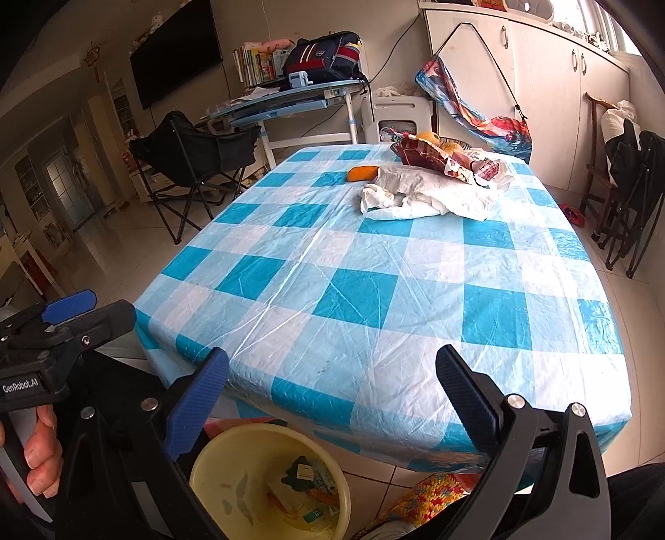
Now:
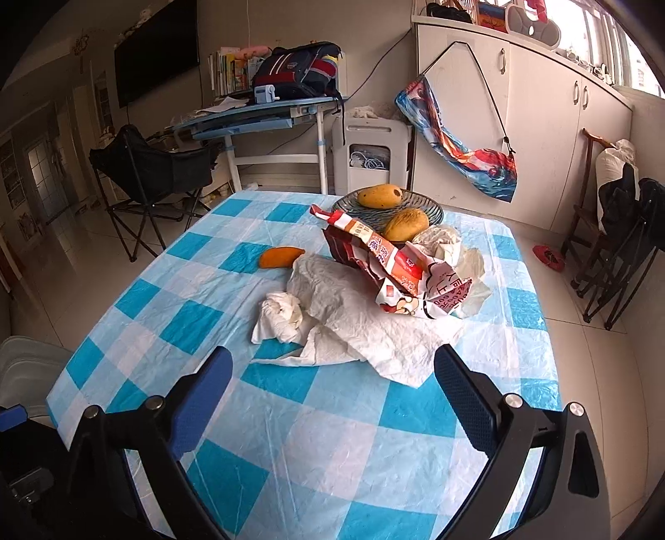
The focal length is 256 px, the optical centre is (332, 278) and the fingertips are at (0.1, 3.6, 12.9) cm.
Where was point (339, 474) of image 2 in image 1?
[449, 269]
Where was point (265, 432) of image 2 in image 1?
[387, 254]
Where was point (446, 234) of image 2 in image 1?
[477, 152]
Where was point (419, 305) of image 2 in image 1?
[471, 176]
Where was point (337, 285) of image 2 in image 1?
[415, 171]
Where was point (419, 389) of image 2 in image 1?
[483, 225]
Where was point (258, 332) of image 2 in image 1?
[365, 205]
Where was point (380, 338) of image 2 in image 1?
[451, 195]
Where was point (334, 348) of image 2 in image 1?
[422, 205]
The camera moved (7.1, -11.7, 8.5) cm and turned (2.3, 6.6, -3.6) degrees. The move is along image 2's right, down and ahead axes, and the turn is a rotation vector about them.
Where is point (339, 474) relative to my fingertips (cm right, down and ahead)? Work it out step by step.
Same point in image 1: (449, 269)
Lens distortion: too large to triangulate
Depth by eye ≈ 12.6 cm
Right of the camera ≈ 0.4 cm
Down from the camera ≈ 12.2 cm
From the fingertips = (right, down, depth) - fingertips = (0.4, 12.2, 12.6) - (0.1, 3.6, 12.9) = (0.3, 8.6, -0.3) cm
If I closed now, would that point be between the fingertips? no
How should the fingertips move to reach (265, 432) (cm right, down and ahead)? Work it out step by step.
Same point in image 1: (387, 254)
Lens distortion: too large to triangulate
Depth by eye ≈ 14.9 cm
Right of the camera ≈ -4.6 cm
Down from the camera ≈ 10.6 cm
From the fingertips = (right, down, depth) - fingertips = (-4.6, 10.6, 14.9) - (0.1, 3.6, 12.9) = (-4.7, 7.0, 2.0) cm
If I closed now, would that point be between the fingertips? no
